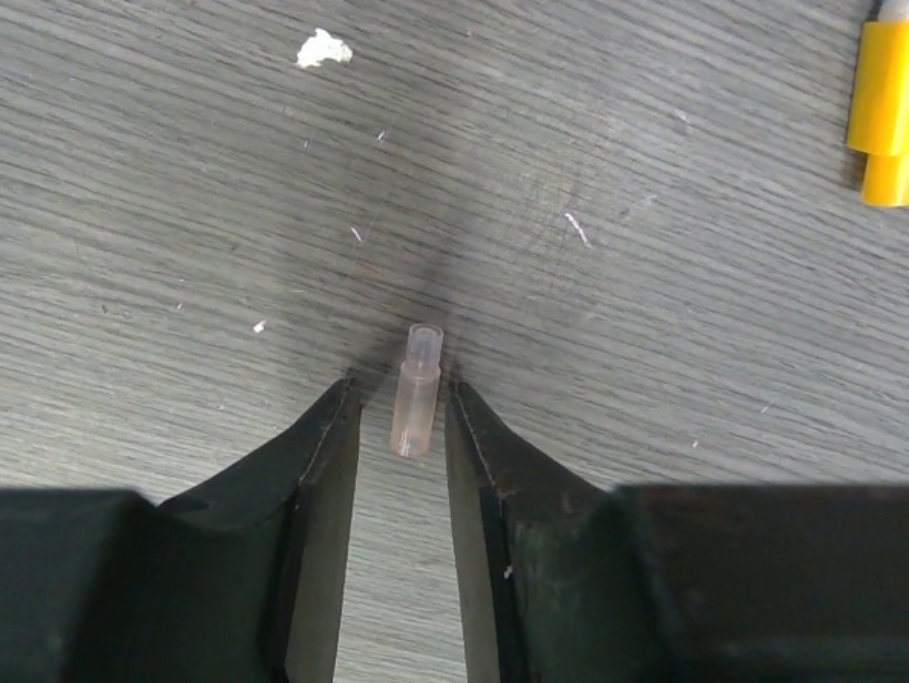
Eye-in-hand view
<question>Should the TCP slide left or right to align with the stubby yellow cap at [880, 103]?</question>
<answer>Right.</answer>
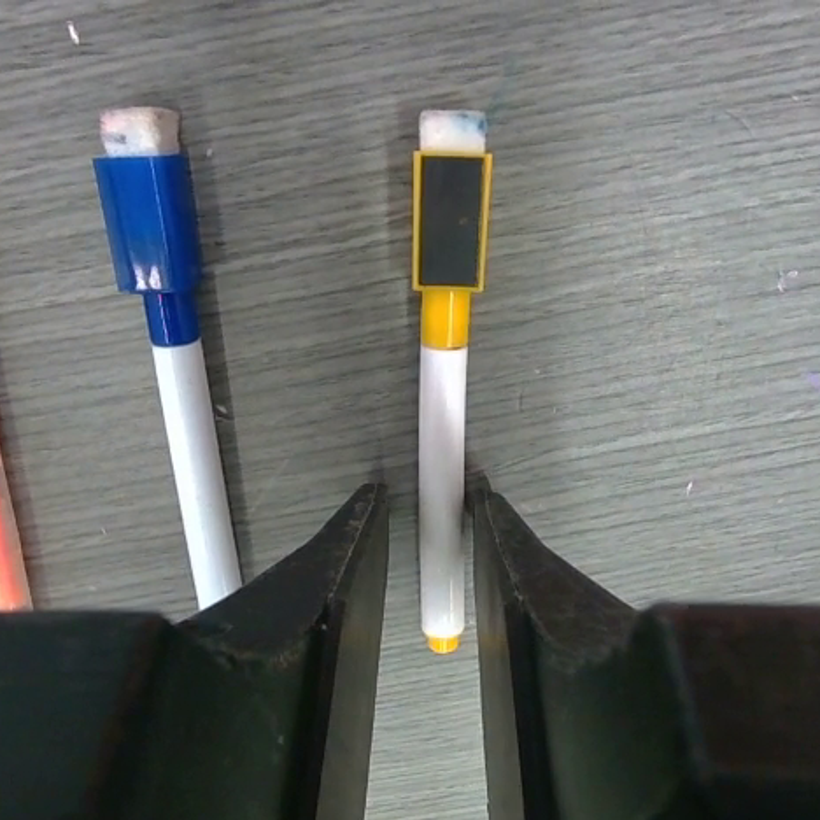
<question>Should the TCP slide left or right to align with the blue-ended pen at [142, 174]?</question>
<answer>Left.</answer>
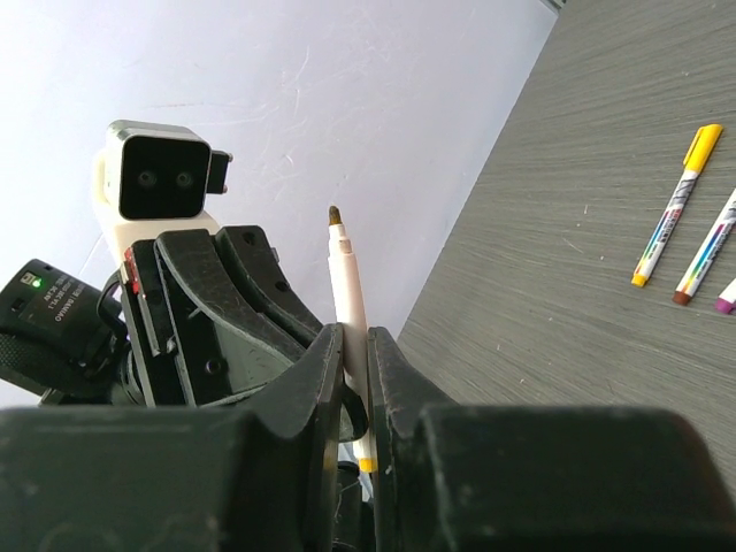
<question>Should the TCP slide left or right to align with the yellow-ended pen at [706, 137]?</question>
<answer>Right.</answer>
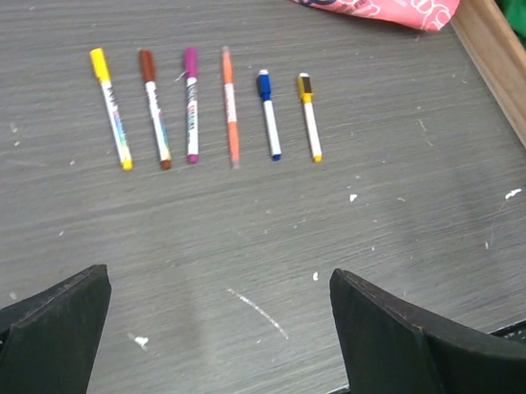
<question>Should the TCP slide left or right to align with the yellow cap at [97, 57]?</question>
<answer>Left.</answer>
